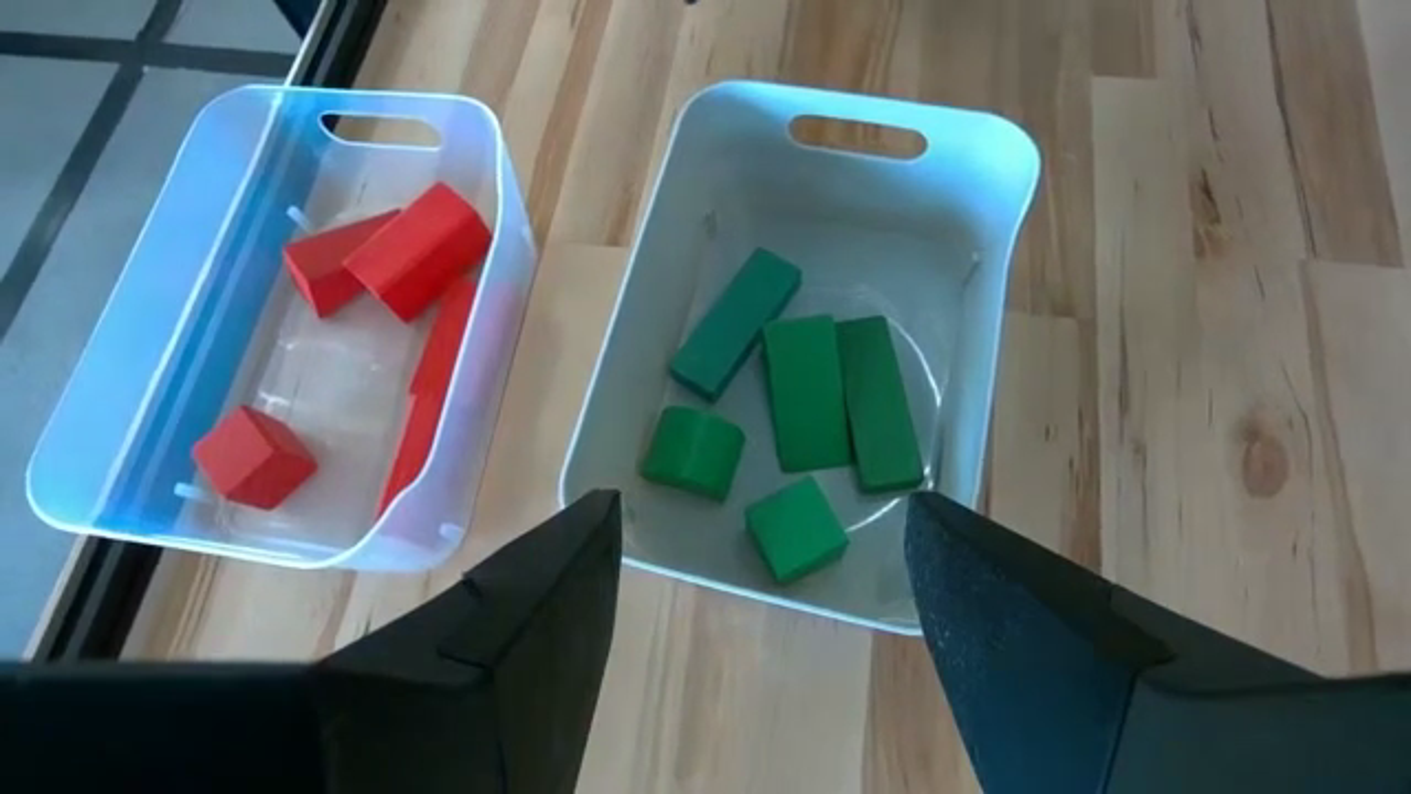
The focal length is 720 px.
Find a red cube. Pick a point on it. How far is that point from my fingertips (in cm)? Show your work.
Where the fingertips would meet: pixel (776, 528), depth ≈ 11.0 cm
Red cube: pixel (256, 464), depth ≈ 29.7 cm
Ahead = object depth - fingertip depth = 29.7 - 11.0 = 18.7 cm
Right of the fingertips ≈ -20.1 cm
Down from the fingertips ≈ 0.6 cm
Distance = sqrt(ahead^2 + right^2 + down^2) = sqrt(18.7^2 + (-20.1)^2 + 0.6^2) = 27.5 cm
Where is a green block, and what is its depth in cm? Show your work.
Pixel: (761, 287)
Opposite edges: (688, 386), (781, 260)
Apparent size = sqrt((781 - 688)^2 + (386 - 260)^2) = 157 px
Real size ≈ 7.3 cm
Depth = focal length * real size / apparent size = 720 * 7.3 / 157 = 33.5 cm
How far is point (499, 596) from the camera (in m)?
0.070
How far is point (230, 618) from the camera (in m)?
0.311
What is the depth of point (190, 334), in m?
0.315
